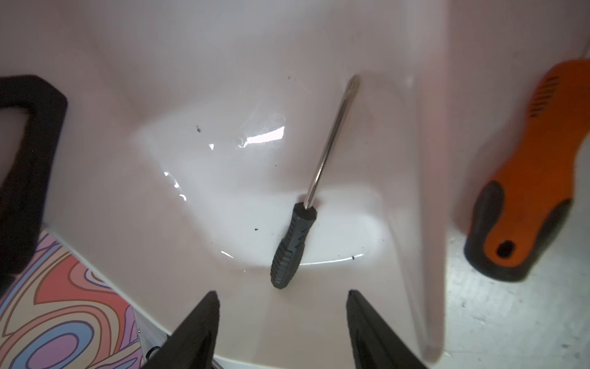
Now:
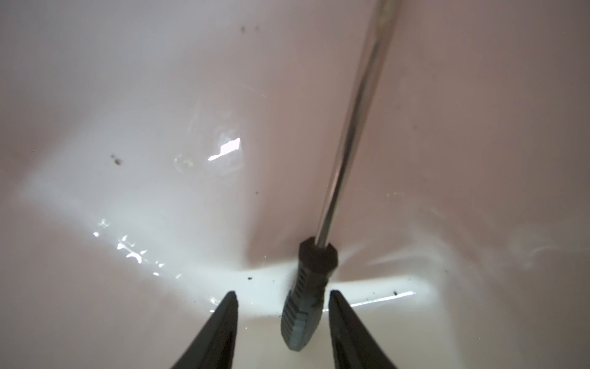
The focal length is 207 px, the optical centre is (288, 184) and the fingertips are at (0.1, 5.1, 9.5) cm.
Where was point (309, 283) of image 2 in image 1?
[297, 227]
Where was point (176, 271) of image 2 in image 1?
[207, 214]
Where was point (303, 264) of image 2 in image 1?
[295, 214]
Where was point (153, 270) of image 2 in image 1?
[192, 209]
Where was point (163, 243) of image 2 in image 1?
[206, 191]
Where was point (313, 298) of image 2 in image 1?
[297, 240]
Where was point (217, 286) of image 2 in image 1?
[231, 233]
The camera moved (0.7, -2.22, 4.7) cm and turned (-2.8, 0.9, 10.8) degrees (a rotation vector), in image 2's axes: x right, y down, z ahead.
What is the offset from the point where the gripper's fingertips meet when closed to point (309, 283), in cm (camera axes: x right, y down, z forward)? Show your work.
Same point in image 1: (297, 227)
Lens distortion: small
Without the rotation = (297, 227) rotated by (2.8, -0.9, -10.8) degrees = (301, 214)
Disparity in y = 214 - 283 = -69 px
Pixels from centre = 214 - 184 = 30 px
Depth = (focal length * move down - pixels from centre * move ahead) / disparity = (207 * (-2.22) - 30 * 4.7) / (-69) = (-459.54 - 141) / (-69) = -600.54 / (-69) = 8.7 cm
Right of the camera ~ 0.9 cm
Down from the camera ~ 3.9 cm
From the fingertips = (right, down, depth) - fingertips = (0.9, 3.9, 8.7) - (0.1, 5.1, 9.5) = (0.8, -1.2, -0.8) cm
Between the fingers? maybe
